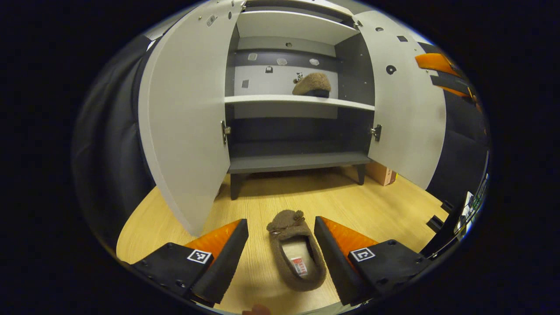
- depth from camera for the surface at (272,91)
- Around 0.577 m
- How far does the surface at (357,113) lie from the point of view of this shot?
- Around 0.495 m
- Judging from the image, how far is the surface at (313,88) from the surface at (390,217)?
- Around 0.514 m
- What's the z-distance of the surface at (313,88) from the camera?
- Around 0.334 m
- Estimate depth: the surface at (292,110).
- Around 0.600 m
- Please report the distance between the lens and the surface at (390,217).
- Around 0.308 m
